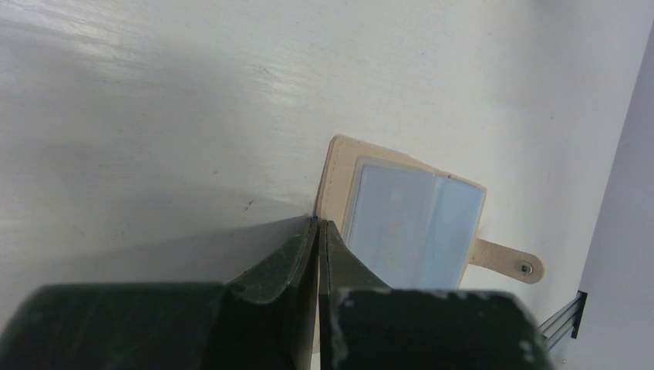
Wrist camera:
Can you tell me whether the spot at <365, 112> or the spot at <274, 206> is closer to the camera?
the spot at <274, 206>
Give me the range from the camera to the card holder seen at <333, 182>.
approximately 15.4cm
Camera distance of the spot at <369, 261>?
approximately 18.4cm
